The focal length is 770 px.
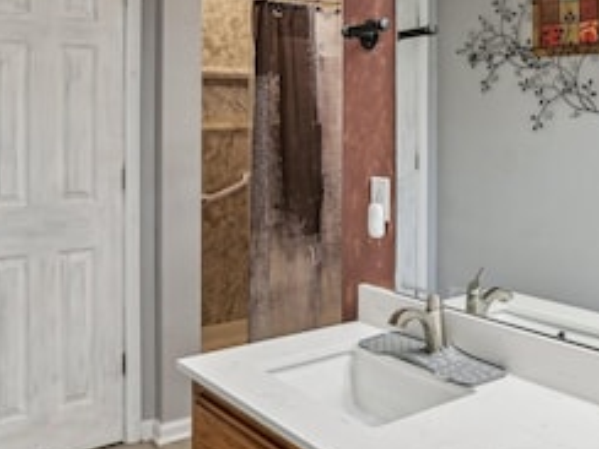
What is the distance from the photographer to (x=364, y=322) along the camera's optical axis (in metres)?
2.19

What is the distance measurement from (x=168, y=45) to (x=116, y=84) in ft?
0.86

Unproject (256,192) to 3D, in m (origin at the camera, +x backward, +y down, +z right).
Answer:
(-3.48, -0.16, -0.18)

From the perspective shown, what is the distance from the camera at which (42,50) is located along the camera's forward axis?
2.94 metres

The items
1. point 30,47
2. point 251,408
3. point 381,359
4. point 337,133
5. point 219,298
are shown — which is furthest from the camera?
point 219,298

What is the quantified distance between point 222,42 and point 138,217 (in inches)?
63.0

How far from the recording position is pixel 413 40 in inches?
76.7

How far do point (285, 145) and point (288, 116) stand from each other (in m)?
0.13

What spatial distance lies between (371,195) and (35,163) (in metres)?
1.46

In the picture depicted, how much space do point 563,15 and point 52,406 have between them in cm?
248

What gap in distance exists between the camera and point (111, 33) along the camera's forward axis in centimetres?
308

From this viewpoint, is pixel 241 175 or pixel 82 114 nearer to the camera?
pixel 82 114

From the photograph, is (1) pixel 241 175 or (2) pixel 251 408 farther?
(1) pixel 241 175

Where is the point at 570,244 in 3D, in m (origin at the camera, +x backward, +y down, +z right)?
(-1.60, 0.04, 0.58)

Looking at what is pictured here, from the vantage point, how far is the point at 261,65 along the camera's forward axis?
3.43 metres

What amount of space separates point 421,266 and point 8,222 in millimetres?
1698

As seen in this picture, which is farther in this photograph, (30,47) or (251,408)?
(30,47)

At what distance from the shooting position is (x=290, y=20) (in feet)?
11.2

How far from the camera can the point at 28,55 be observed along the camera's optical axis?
2919mm

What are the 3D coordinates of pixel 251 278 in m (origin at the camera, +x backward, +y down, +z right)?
(-3.53, 0.23, -0.20)

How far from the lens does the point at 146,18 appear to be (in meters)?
3.16

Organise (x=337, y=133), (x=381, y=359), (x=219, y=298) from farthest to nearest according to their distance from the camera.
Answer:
(x=219, y=298), (x=337, y=133), (x=381, y=359)

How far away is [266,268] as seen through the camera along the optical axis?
3.50 m
